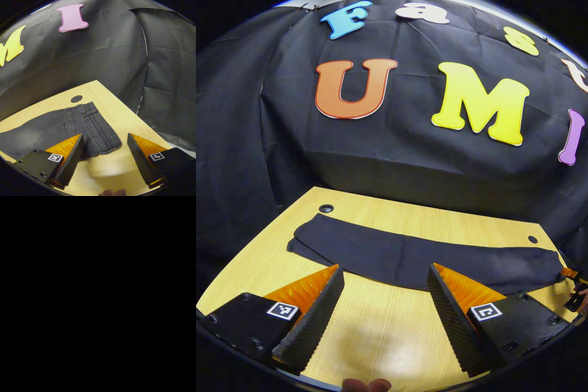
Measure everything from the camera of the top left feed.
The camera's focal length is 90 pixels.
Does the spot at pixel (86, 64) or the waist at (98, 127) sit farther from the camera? spot at pixel (86, 64)
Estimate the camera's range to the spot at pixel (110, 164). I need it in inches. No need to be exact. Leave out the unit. 5
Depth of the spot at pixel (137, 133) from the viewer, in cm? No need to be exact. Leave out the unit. 16
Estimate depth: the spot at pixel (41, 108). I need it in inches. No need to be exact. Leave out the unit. 14
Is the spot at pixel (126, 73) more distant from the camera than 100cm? nope
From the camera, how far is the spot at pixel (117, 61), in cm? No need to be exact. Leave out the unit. 47
